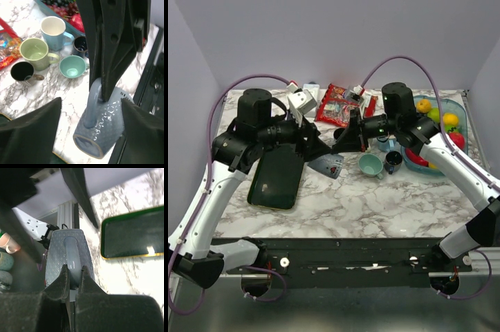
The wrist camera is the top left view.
1. What is the depth value of the light blue mug at (54, 30) (inches)? Round it. Say it as you would aloud.
twenty inches
2. how far left or right do the fingers have to go to be in line with the light blue mug at (54, 30)
Measure in inches. Round it. Say it as you would aloud.
six inches left
